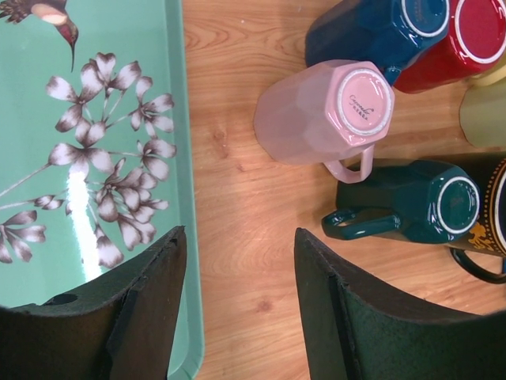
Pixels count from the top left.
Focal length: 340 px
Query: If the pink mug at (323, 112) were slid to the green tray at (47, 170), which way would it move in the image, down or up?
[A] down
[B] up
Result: A
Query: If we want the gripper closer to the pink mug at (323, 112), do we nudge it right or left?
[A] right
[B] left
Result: A
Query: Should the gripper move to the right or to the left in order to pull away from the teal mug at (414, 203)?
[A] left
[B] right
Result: A
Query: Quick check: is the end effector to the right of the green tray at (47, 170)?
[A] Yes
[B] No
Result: A
